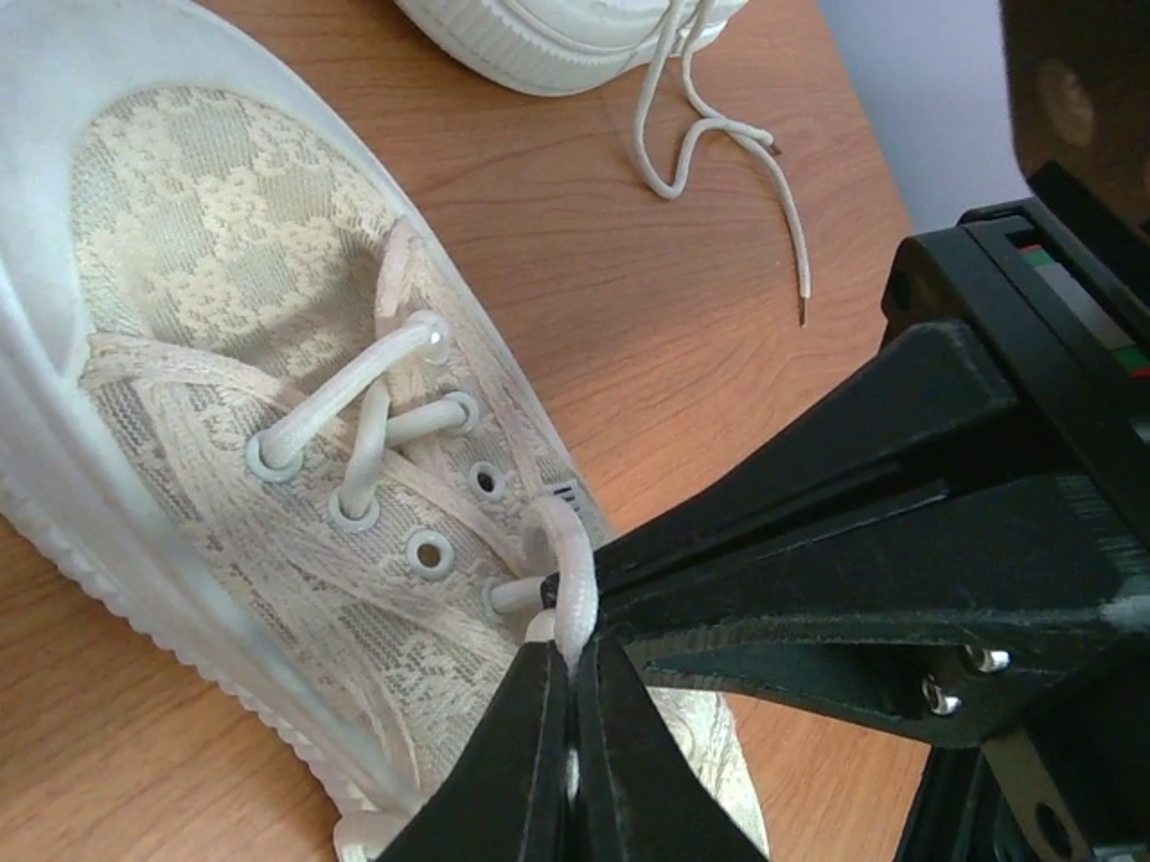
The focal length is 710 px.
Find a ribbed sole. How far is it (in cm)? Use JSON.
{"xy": [29, 519], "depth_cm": 11.1}
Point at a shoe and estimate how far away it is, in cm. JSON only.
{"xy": [277, 440], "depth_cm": 10.9}
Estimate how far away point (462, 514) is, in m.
0.125
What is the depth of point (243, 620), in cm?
10.6
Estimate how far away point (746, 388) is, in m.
0.318
